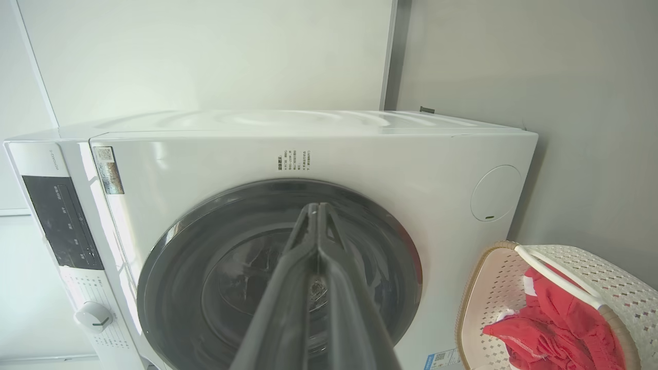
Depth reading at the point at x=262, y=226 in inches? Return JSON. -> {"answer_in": 15.8}
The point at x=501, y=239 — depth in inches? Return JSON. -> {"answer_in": 19.6}
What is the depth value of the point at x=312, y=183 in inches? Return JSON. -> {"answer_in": 14.5}
